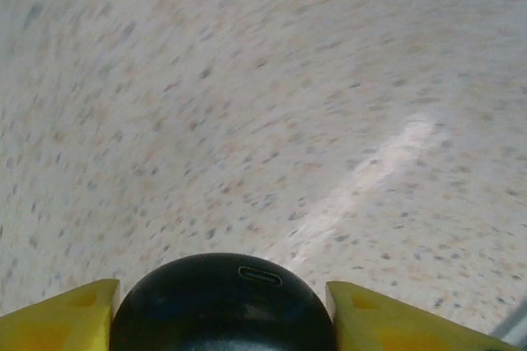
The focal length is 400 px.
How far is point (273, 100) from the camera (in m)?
0.175
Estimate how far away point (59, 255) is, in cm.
17.3
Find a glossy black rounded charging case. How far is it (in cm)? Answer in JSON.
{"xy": [214, 327], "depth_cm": 7.1}
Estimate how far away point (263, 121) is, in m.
0.176
